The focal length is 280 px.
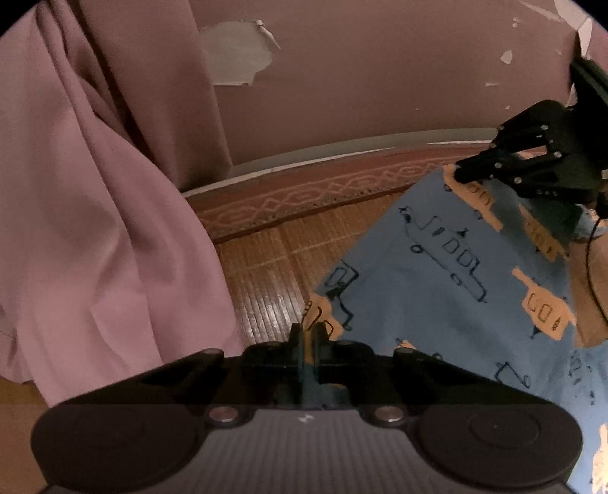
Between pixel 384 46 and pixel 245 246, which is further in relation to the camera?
pixel 384 46

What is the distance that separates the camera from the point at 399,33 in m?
0.255

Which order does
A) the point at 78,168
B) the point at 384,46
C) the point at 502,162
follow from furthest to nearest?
the point at 384,46
the point at 502,162
the point at 78,168

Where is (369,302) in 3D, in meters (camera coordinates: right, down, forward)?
(0.039, 0.028, 0.175)

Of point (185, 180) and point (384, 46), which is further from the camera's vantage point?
point (384, 46)

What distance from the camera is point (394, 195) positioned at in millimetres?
224

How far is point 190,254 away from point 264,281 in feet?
0.162

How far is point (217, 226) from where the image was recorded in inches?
7.82

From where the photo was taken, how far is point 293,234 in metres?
0.198

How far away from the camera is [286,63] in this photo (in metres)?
0.265

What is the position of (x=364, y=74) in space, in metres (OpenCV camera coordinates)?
(0.071, -0.227, 0.293)

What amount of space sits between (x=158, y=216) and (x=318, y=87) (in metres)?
0.245

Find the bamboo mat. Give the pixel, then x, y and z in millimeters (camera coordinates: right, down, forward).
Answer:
[266, 274], at (-26, 10, 180)

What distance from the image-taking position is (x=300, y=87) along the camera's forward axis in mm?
288

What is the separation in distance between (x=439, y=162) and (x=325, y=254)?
6.58 inches

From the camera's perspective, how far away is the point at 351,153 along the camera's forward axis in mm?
250

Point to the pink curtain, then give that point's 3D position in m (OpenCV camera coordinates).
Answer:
[95, 209], at (-0.126, -0.029, 0.133)

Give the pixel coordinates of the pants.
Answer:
(448, 274)

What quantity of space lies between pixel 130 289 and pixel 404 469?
0.155 m

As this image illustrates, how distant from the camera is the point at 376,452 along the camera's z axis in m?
0.043
